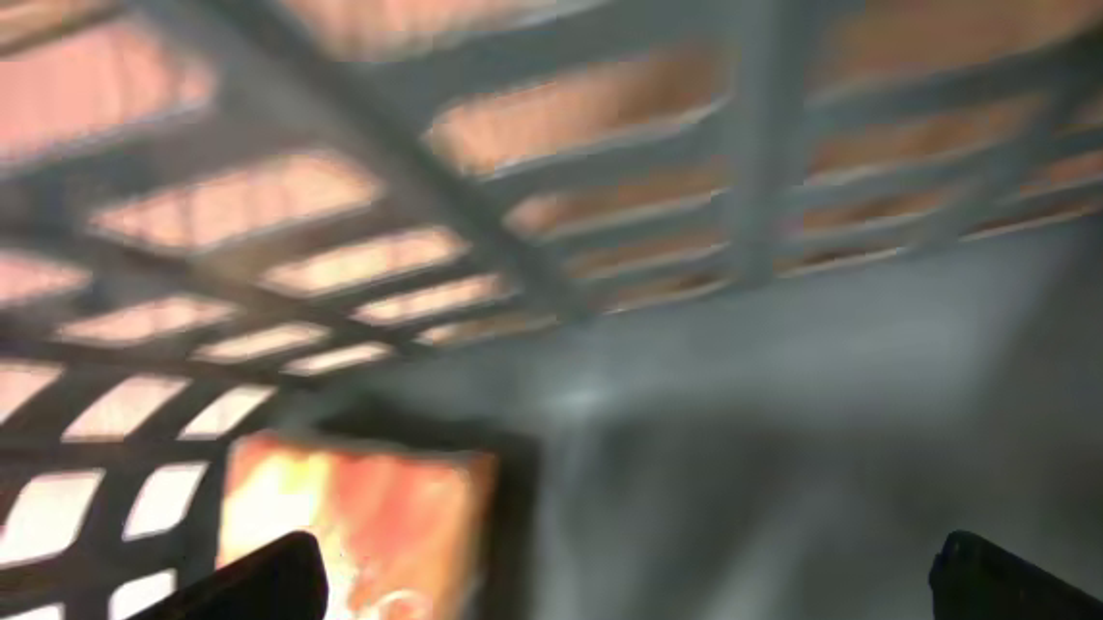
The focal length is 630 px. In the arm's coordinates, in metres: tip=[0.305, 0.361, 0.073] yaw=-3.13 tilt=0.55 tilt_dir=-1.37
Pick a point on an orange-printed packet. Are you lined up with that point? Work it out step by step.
Orange-printed packet: pixel (348, 561)
Going straight down, the gripper lands at: (644, 509)
Gap right in the image ≈ -0.058 m
Gap up in the image ≈ -0.007 m
Image right, in the arm's axes = (cos(yaw), sin(yaw)) = (cos(-3.13), sin(-3.13)) = (-1.000, -0.012)
Image up, in the arm's axes = (-sin(yaw), cos(yaw)) = (0.012, -1.000)
Move = gap right × image right + gap up × image up = -0.058 × (-1.000, -0.012) + (-0.007) × (0.012, -1.000) = (0.058, 0.008) m
Goal = tip + move = (0.305, 0.361) + (0.058, 0.008) = (0.363, 0.369) m
Distance to move = √(0.058² + 0.008²) = 0.059 m
Lined up (within 0.02 m)? 0.059 ≥ 0.02, so no
